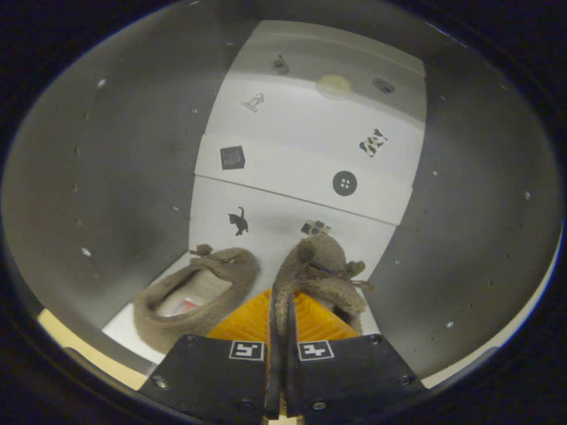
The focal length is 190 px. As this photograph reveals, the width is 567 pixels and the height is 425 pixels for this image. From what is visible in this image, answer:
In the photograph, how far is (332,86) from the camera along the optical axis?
22.3 centimetres

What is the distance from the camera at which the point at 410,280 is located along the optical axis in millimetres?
202

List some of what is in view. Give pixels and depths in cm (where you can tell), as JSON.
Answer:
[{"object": "grey-walled shoe cabinet", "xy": [101, 176]}, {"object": "tied lace bow", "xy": [317, 268]}, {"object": "dark square", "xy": [232, 157], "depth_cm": 26.2}, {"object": "cat silhouette", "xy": [239, 222], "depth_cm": 29.3}]

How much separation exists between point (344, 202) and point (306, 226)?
71 millimetres

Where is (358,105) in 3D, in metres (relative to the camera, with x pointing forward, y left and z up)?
(0.230, -0.116, 0.189)

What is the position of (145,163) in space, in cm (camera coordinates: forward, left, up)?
(16.1, 15.1, 6.2)

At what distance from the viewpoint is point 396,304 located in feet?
0.676

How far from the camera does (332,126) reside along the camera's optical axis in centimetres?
24.3

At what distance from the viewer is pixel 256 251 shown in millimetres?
305

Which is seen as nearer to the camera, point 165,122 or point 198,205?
point 165,122

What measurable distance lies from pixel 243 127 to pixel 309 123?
0.316 ft

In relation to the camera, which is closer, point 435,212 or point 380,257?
point 435,212

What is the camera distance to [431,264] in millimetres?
175

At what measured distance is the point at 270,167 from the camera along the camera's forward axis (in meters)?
0.265

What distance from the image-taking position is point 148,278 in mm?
214

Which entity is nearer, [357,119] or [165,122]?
[165,122]

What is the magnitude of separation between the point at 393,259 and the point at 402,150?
0.201 metres

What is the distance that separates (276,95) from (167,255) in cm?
33.7
